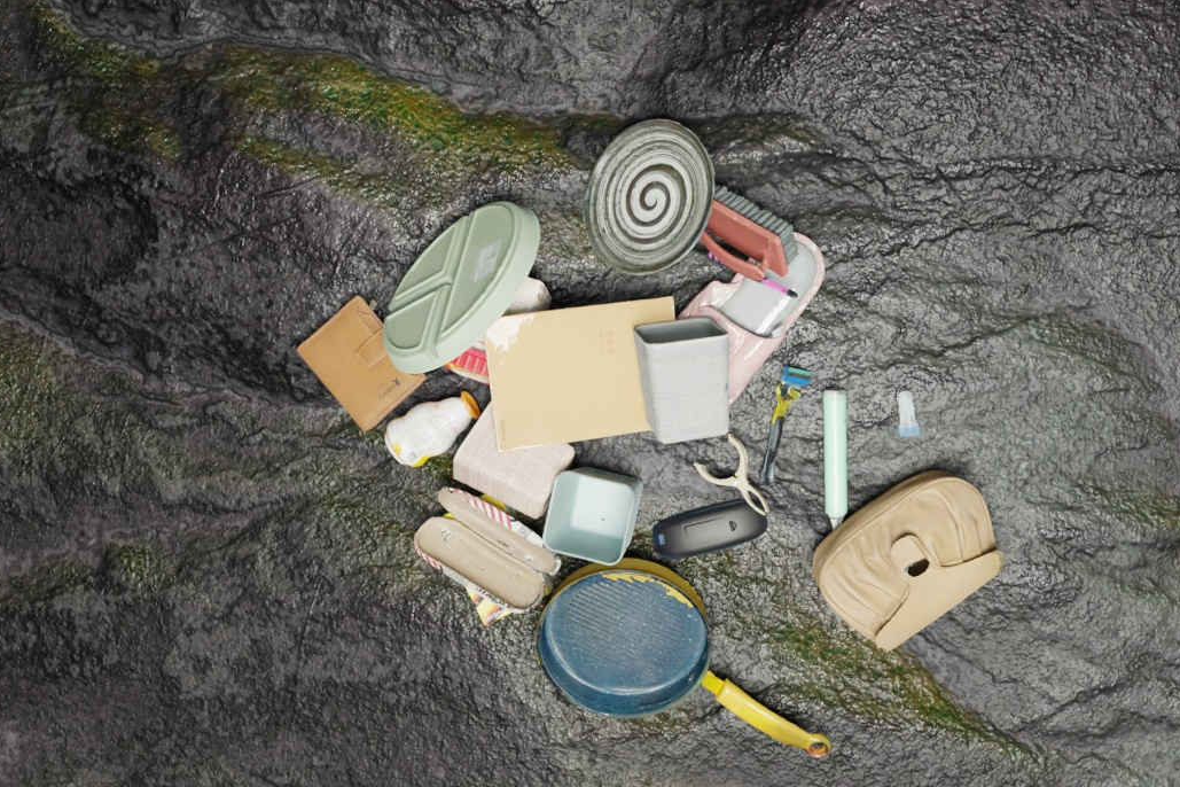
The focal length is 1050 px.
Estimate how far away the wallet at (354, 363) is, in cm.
125.8
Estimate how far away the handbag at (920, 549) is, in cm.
115.7
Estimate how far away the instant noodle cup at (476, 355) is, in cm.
120.4
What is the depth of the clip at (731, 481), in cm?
120.7
